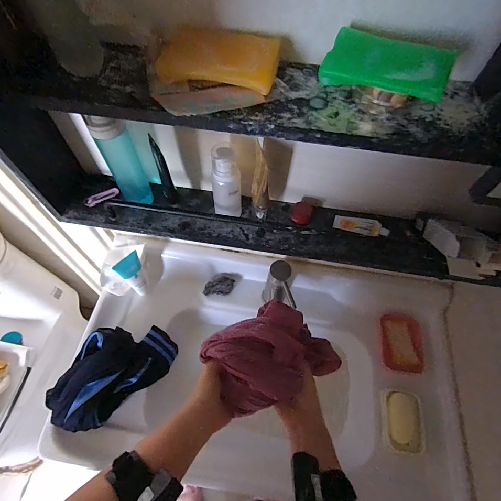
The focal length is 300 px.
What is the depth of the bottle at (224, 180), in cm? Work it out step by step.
Edges: (225, 143), (228, 216)
Actual span ≈ 10.9 cm
Span in the image = √((228 - 225)² + (216 - 143)²) = 73 px
Depth = focal length · actual span / span in the image = 300 · 10.9 / 73 = 44.8 cm
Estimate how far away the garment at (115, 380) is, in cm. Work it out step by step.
Edges: (50, 422), (164, 331)
Actual span ≈ 30.2 cm
Span in the image = √((164 - 50)² + (422 - 331)²) = 146 px
Depth = focal length · actual span / span in the image = 300 · 30.2 / 146 = 62.1 cm
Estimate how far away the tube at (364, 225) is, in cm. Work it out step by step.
Edges: (333, 222), (389, 231)
Actual span ≈ 9.4 cm
Span in the image = √((389 - 333)² + (231 - 222)²) = 57 px
Depth = focal length · actual span / span in the image = 300 · 9.4 / 57 = 49.5 cm
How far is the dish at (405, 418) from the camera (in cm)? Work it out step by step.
Edges: (400, 391), (407, 453)
Actual span ≈ 13.0 cm
Span in the image = √((407 - 400)² + (453 - 391)²) = 62 px
Depth = focal length · actual span / span in the image = 300 · 13.0 / 62 = 62.9 cm
